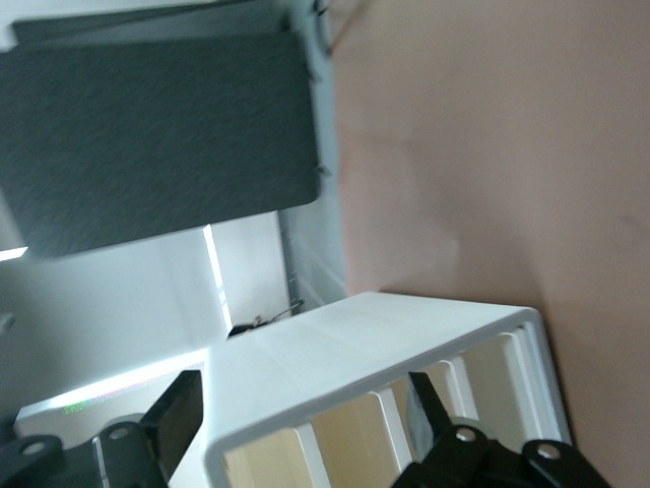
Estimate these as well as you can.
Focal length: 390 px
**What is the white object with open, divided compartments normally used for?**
It is used for storing and organizing things.

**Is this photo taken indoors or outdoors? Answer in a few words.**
Indoors, in a room

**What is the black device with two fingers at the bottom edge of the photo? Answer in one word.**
Gripper

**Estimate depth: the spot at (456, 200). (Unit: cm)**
42.1 centimeters

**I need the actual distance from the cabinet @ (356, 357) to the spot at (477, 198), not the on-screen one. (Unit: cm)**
19.5 centimeters

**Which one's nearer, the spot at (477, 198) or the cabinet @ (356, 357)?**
the cabinet @ (356, 357)

